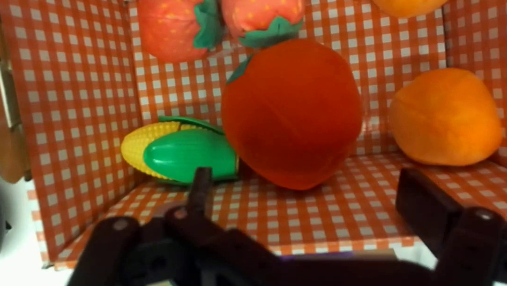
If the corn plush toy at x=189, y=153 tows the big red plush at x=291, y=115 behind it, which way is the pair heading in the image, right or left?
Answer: left
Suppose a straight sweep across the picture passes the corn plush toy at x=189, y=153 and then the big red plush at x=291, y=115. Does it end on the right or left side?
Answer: right
